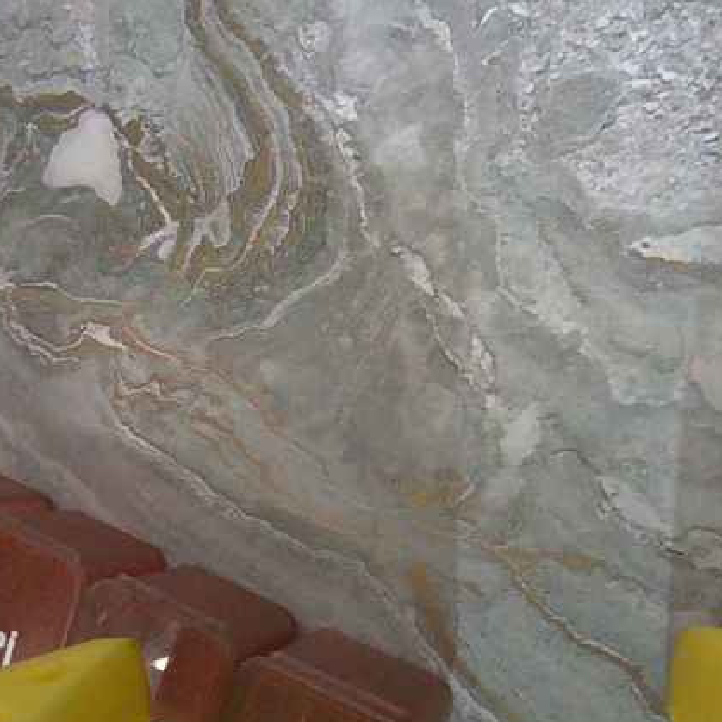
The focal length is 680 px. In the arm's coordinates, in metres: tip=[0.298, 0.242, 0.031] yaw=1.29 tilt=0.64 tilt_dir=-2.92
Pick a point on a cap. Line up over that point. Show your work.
Cap: at (21, 572)
Going straight down, the gripper lands at: (439, 642)
Offset right in the image ≈ -0.062 m
Offset up in the image ≈ 0.011 m
Image right, in the arm's axes = (cos(yaw), sin(yaw)) = (cos(1.29), sin(1.29)) = (0.277, 0.961)
Image up, in the arm's axes = (-sin(yaw), cos(yaw)) = (-0.961, 0.277)
Move = offset right · image right + offset up · image up = -0.062 · (0.277, 0.961) + 0.011 · (-0.961, 0.277) = (-0.028, -0.057) m
Target = tip + move = (0.298, 0.242) + (-0.028, -0.057) = (0.270, 0.185) m
Length of the move = √((-0.028)² + (-0.057)²) = 0.064 m
Lined up already (within 0.02 m)? 0.064 ≥ 0.02, so no
